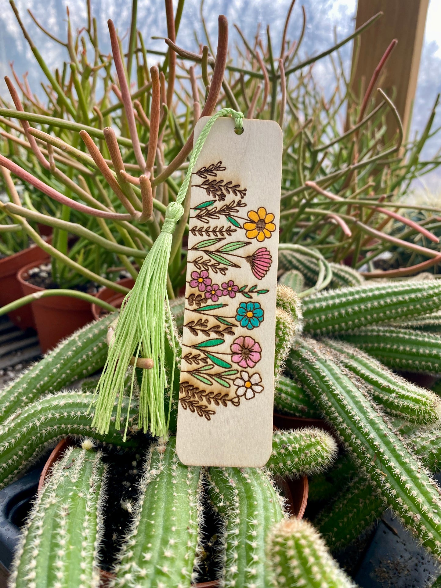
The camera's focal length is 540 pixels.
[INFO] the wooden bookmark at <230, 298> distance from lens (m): 0.23
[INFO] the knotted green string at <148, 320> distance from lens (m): 0.22
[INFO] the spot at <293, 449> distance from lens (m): 0.24
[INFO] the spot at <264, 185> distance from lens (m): 0.23
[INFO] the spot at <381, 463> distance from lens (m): 0.25
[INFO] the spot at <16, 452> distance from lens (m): 0.26
